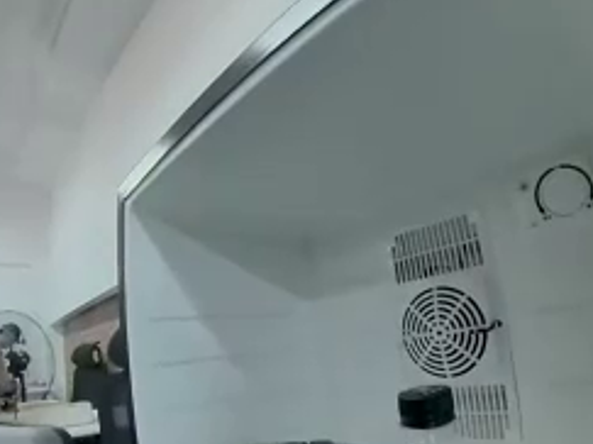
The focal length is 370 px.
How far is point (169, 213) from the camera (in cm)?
32.7
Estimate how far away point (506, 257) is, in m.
0.292
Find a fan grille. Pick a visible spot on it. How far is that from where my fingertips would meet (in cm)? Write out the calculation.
Where the fingertips would meet: pixel (292, 437), depth ≈ 10.7 cm
Fan grille: pixel (445, 320), depth ≈ 31.8 cm
Ahead = object depth − fingertip depth = 31.8 − 10.7 = 21.1 cm
Right of the fingertips ≈ 12.4 cm
Down from the fingertips ≈ -0.3 cm
Total distance = √(ahead² + right² + down²) = √(21.1² + 12.4² + (-0.3)²) = 24.5 cm
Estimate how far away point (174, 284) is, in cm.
33.6
